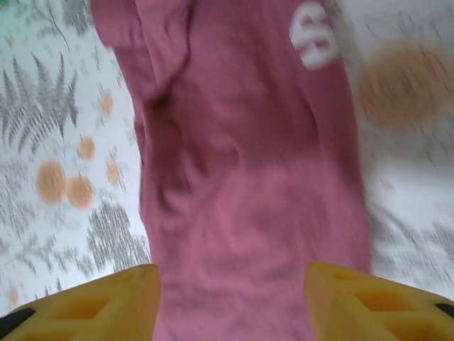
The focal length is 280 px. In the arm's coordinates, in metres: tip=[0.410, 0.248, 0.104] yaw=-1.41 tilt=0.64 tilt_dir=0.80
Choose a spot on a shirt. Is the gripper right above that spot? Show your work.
Shirt: at (241, 177)
Going straight down, the gripper lands at: (284, 236)
Error right in the image ≈ -0.025 m
Error up in the image ≈ 0.037 m
Image right, in the arm's axes = (cos(yaw), sin(yaw)) = (cos(-1.41), sin(-1.41)) = (0.160, -0.987)
Image up, in the arm's axes = (-sin(yaw), cos(yaw)) = (0.987, 0.160)
Move = error right × image right + error up × image up = -0.025 × (0.160, -0.987) + 0.037 × (0.987, 0.160) = (0.033, 0.031) m
New position = tip + move = (0.410, 0.248) + (0.033, 0.031) = (0.443, 0.279) m
Distance to move = √(0.033² + 0.031²) = 0.045 m
Lined up (within 0.02 m)? 0.045 ≥ 0.02, so no
